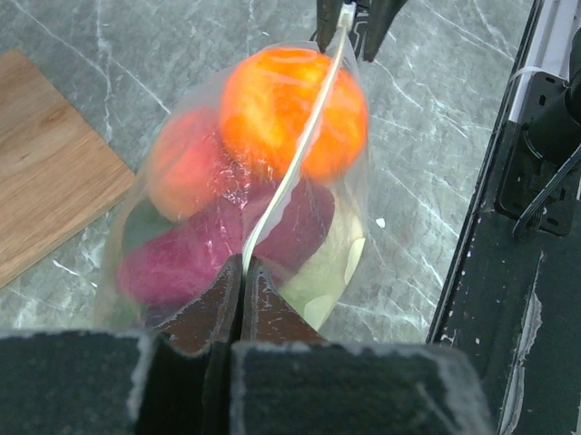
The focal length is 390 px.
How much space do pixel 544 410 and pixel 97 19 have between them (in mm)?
590

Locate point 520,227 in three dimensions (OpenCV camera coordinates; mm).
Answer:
(215, 9, 379)

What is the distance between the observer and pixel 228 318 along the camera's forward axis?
0.284ft

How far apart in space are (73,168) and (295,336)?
13.65 inches

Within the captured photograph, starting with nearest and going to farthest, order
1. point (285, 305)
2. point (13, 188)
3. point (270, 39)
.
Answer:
point (285, 305) → point (13, 188) → point (270, 39)

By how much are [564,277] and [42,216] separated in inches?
18.54

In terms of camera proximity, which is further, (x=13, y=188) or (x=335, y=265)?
(x=13, y=188)

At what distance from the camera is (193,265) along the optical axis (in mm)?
164

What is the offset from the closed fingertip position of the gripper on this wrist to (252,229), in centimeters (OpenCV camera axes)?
(0.0, -1.3, 1.1)

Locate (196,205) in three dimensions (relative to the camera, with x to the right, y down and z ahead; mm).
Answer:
(-45, -6, 187)

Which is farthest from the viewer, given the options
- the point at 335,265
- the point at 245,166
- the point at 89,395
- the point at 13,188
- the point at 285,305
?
the point at 13,188

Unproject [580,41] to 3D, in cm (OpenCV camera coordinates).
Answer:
(24.2, -14.8, 34.2)

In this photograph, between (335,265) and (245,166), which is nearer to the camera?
(245,166)

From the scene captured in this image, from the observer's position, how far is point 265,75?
20.2 centimetres

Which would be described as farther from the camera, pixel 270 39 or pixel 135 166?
pixel 270 39

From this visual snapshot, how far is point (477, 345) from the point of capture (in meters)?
0.338

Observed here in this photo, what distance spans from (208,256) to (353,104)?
11.1 centimetres

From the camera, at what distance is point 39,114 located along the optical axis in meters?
0.369

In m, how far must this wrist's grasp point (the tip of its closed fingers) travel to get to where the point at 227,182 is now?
0.053

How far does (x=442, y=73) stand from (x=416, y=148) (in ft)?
0.377

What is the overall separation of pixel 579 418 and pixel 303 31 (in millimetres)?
461

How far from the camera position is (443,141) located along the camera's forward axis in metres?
0.424

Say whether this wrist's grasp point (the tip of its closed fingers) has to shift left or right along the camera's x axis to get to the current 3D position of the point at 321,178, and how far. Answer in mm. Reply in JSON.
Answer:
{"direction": "right", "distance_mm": 31}

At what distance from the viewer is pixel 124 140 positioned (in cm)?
38.3

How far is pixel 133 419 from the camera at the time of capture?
30mm

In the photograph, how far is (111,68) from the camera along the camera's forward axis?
0.417 m

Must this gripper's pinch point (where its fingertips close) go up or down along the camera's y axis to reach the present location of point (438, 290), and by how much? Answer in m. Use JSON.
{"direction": "down", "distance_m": 0.047}
